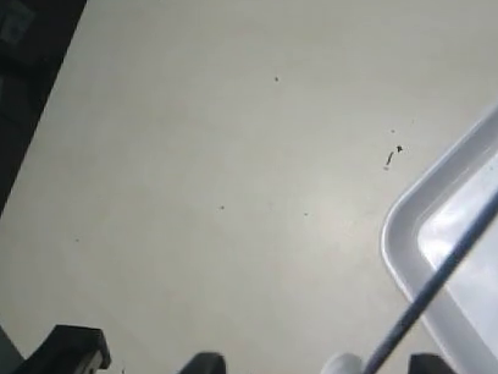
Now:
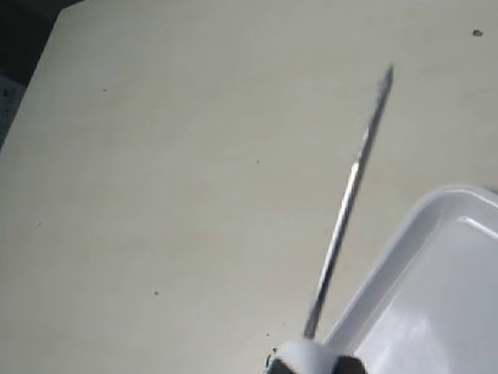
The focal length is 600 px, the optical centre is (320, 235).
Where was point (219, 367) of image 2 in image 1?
[337, 159]
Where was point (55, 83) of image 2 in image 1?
out of view
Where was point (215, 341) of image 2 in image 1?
[335, 133]
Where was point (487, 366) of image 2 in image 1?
out of view
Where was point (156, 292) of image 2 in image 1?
[277, 76]
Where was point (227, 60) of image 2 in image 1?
out of view
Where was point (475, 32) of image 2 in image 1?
out of view
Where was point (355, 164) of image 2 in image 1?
out of view
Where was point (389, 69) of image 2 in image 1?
out of view
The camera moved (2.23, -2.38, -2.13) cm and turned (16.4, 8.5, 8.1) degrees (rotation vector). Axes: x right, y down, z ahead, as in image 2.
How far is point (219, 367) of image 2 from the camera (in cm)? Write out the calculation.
Match in image 1: (337, 159)
Lens distortion: small
Without the rotation = (337, 159) rotated by (-16.4, -8.5, -8.1) degrees = (248, 337)
Disparity in y = 337 - 367 = -30 px
Pixels from centre = 337 - 235 = 102 px
Depth = (focal length * move down - pixels from centre * move ahead) / disparity = (600 * (-2.38) - 102 * (-2.13)) / (-30) = (-1428 - (-217.26)) / (-30) = -1210.74 / (-30) = 40.4 cm
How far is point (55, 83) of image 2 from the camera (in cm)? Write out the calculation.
Match in image 1: out of view, so can't triangulate
Depth ~ 75.8 cm
